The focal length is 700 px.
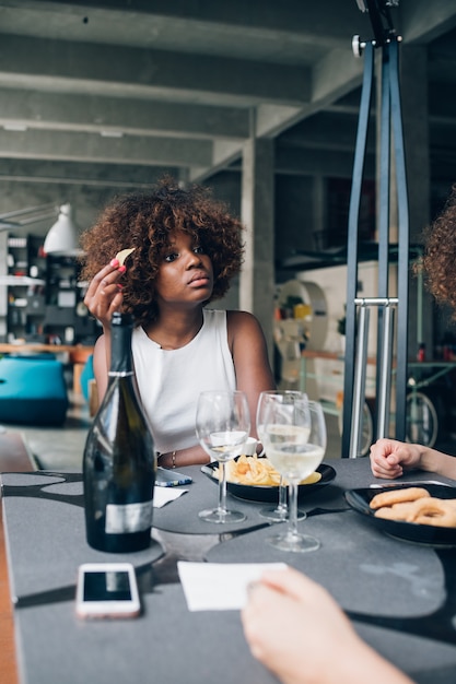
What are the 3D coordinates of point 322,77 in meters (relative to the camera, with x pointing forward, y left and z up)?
(8.05, -1.08, 3.06)

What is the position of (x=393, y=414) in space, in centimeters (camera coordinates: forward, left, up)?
(684, -162, -71)

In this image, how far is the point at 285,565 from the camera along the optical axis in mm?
931

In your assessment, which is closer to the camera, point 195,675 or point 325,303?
point 195,675

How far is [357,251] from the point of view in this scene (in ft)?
7.15

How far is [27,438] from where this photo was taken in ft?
23.3

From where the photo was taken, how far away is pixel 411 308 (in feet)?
21.7

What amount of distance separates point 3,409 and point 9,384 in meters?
0.32

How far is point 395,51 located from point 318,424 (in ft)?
5.05

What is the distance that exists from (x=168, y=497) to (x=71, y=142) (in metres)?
10.4

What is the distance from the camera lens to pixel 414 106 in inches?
260

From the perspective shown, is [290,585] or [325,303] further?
[325,303]

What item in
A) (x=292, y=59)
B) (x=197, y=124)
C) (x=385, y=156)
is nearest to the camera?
(x=385, y=156)

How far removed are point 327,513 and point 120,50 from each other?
7.35 m

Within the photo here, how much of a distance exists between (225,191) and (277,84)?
217 inches

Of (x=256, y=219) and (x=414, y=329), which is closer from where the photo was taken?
(x=414, y=329)

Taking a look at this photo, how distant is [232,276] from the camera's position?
8.02 ft

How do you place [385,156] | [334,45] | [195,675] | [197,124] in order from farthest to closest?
[197,124] > [334,45] > [385,156] > [195,675]

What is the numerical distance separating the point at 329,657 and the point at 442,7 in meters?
6.31

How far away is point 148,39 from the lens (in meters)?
7.33

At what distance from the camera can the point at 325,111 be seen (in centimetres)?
1044

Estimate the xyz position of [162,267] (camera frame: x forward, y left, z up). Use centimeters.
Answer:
(207, 19, 22)

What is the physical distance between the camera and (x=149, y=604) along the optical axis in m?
0.80
